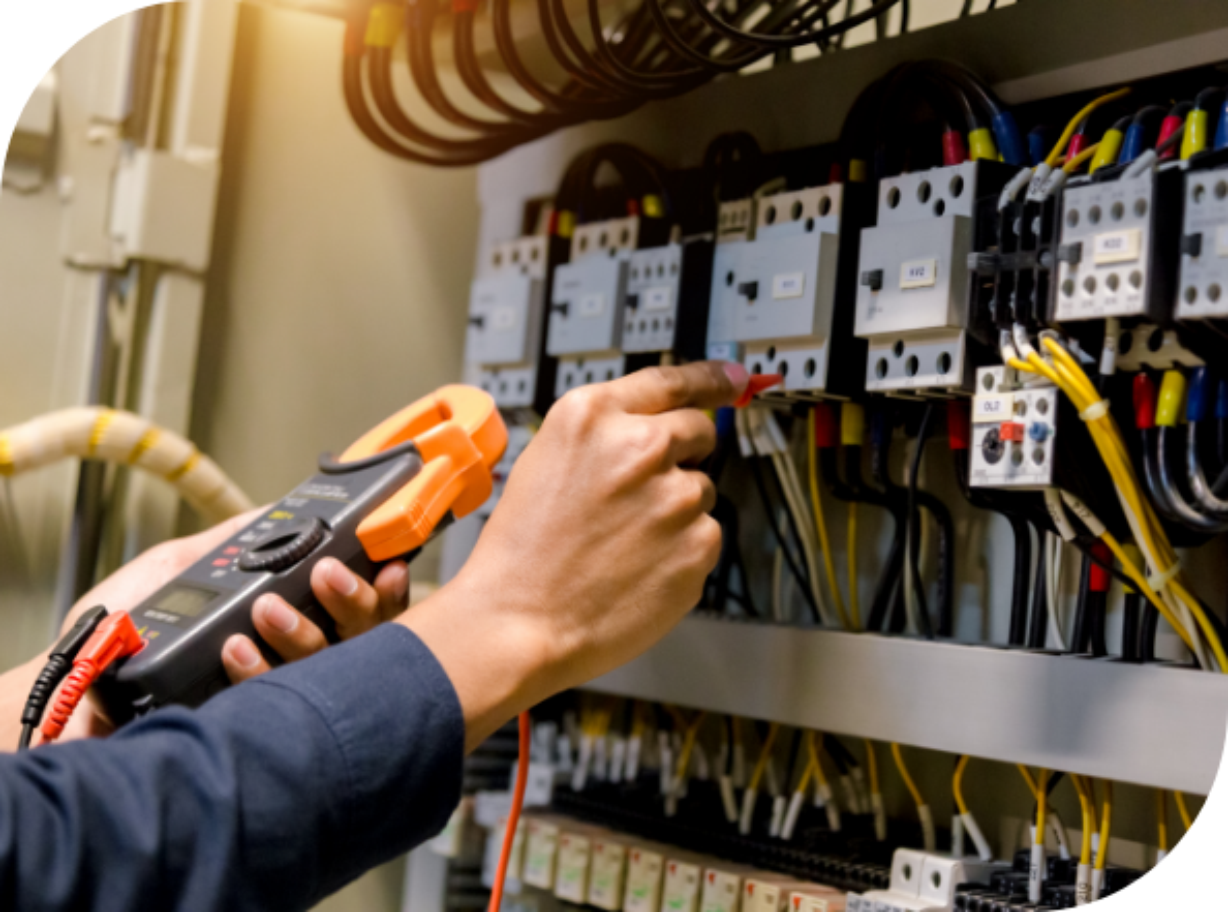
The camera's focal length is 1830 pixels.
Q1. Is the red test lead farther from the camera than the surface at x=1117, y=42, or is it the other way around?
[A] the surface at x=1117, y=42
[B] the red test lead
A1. A

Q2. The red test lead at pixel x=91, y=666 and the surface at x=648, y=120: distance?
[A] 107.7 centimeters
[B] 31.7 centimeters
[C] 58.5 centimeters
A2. C

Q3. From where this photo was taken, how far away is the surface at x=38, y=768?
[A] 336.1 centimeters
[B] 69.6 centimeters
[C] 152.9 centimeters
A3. B

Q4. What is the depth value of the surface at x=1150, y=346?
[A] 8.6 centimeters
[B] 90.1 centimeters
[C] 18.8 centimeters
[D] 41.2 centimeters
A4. B

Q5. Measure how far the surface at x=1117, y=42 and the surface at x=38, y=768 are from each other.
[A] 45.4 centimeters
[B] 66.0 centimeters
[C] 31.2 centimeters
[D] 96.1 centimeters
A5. B

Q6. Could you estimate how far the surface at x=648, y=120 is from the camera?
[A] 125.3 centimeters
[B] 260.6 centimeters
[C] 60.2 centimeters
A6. A

